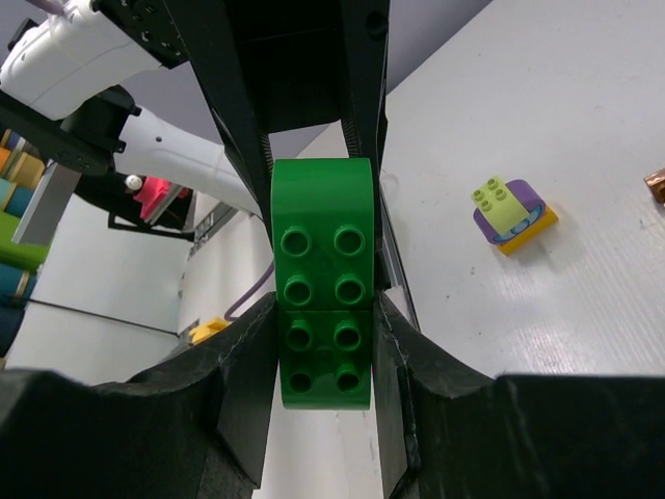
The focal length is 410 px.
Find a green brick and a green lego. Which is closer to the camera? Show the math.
Green brick: pixel (324, 345), depth ≈ 13.2 cm
Green lego: pixel (500, 207), depth ≈ 37.0 cm
Comparison: 13.2 < 37.0
Answer: green brick
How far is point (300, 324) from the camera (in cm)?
12.8
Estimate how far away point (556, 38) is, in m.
0.49
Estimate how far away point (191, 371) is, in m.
0.08
